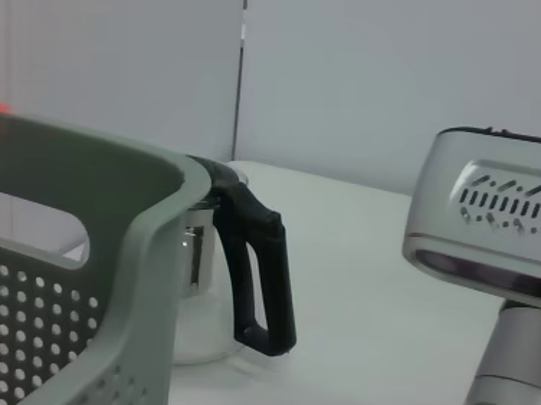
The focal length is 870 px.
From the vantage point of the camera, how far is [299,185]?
36.10 inches

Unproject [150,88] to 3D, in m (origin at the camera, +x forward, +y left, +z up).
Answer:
(0.788, 0.108, 0.103)

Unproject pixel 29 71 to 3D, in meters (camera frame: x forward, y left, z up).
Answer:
(0.626, 0.171, 0.093)

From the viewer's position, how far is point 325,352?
1.956ft

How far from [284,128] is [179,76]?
6.53 inches

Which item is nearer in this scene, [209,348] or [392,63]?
[209,348]

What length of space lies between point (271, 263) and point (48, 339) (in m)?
0.162

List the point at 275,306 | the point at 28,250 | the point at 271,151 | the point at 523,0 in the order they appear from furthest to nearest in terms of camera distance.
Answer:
the point at 271,151 > the point at 523,0 > the point at 275,306 > the point at 28,250

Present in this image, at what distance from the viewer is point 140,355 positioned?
306mm

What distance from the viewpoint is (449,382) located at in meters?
0.575

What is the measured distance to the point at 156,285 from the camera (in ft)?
0.982

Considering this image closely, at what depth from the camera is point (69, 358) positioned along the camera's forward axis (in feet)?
1.298

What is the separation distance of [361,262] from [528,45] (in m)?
0.279

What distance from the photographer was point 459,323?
656 mm

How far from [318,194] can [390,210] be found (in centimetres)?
7.7

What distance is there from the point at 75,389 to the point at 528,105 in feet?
2.300

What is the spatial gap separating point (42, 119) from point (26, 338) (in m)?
0.103

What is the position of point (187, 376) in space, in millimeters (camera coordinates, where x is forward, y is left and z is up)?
(552, 52, -111)

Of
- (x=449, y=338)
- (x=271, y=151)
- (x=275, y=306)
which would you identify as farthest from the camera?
(x=271, y=151)

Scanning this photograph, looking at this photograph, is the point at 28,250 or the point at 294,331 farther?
the point at 294,331

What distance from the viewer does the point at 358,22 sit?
889 millimetres

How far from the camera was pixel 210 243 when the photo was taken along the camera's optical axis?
0.563 metres
